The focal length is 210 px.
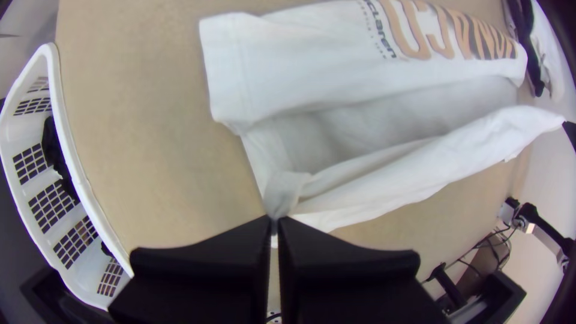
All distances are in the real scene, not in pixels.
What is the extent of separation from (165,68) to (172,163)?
9.8 centimetres

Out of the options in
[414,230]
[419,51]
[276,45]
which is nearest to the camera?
[276,45]

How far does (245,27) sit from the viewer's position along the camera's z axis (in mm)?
132

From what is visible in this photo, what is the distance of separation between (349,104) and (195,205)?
0.193 m

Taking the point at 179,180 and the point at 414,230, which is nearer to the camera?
the point at 179,180

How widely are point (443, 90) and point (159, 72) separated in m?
0.329

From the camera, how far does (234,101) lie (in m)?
0.150

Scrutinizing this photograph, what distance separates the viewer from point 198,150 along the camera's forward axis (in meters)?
0.196

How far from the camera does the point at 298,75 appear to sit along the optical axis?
154mm

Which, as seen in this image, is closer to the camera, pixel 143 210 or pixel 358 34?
pixel 358 34

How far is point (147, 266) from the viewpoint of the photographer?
3.9 centimetres

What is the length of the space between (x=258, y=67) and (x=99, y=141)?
0.202 m

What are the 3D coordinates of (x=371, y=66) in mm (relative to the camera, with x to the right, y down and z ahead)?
(94, -95, 167)

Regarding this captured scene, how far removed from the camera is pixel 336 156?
206 mm

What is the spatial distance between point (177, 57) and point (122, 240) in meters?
0.259

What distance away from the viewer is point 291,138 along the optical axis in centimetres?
19.8

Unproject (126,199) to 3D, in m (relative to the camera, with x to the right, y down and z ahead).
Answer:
(-0.182, 0.042, 0.208)

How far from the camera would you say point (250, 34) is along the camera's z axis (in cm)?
13.5

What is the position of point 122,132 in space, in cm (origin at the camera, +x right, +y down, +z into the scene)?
(-16.5, -3.6, 18.0)

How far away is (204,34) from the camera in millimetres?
151

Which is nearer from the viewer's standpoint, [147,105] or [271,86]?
[271,86]

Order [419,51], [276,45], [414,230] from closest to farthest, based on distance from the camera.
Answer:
[276,45], [419,51], [414,230]

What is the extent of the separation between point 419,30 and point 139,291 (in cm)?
31.0
